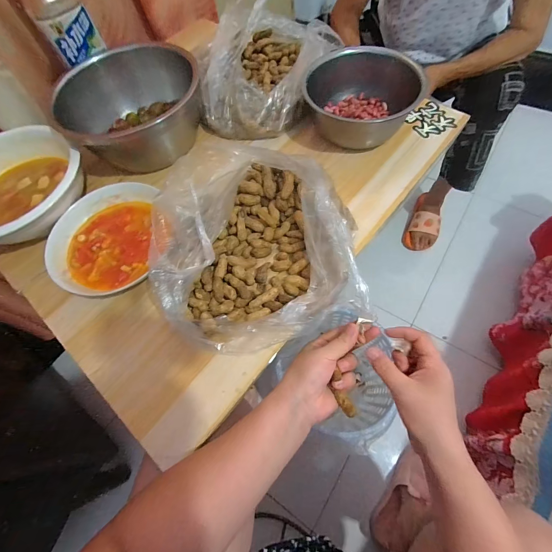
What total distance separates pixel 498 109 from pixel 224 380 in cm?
83.6

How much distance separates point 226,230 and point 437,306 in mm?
762

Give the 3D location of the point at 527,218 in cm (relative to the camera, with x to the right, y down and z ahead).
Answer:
(84.0, -19.1, 94.4)

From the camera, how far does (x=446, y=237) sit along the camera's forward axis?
98.6cm

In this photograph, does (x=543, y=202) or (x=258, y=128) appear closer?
(x=258, y=128)

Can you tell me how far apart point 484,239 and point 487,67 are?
0.534 m

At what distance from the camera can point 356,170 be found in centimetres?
45.6

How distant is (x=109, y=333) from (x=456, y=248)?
1.029 metres

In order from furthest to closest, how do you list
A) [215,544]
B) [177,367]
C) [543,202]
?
[543,202], [177,367], [215,544]

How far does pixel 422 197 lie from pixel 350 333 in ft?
2.806

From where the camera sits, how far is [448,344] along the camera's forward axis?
0.817 meters

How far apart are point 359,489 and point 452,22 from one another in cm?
113.2

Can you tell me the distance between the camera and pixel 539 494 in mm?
444

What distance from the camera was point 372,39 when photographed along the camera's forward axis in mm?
823

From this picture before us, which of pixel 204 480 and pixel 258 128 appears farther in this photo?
pixel 258 128

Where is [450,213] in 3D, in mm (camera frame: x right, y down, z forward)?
(614, -219, 998)

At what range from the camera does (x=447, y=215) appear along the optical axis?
3.286 feet

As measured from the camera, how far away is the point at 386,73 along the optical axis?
0.459 meters

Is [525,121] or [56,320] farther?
[525,121]

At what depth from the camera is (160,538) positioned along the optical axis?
0.244 meters

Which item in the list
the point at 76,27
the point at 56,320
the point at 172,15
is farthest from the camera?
the point at 172,15

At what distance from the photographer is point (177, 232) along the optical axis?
0.354 meters

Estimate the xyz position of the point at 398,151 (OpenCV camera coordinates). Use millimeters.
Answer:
(201, -205, 466)
